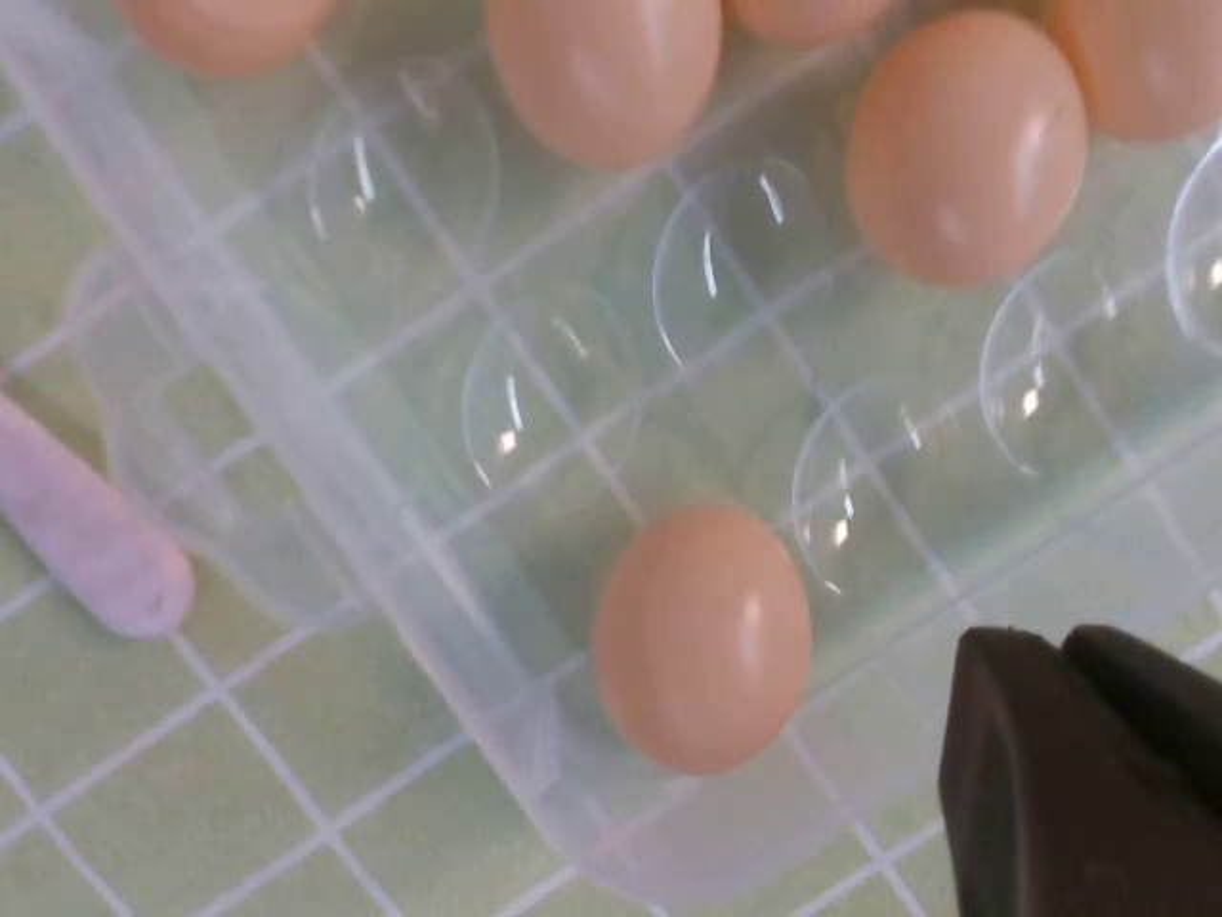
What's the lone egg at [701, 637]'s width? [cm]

4.3cm

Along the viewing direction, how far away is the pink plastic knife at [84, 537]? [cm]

24.3cm

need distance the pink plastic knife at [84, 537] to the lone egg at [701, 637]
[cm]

13.0cm

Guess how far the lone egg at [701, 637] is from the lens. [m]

0.215m

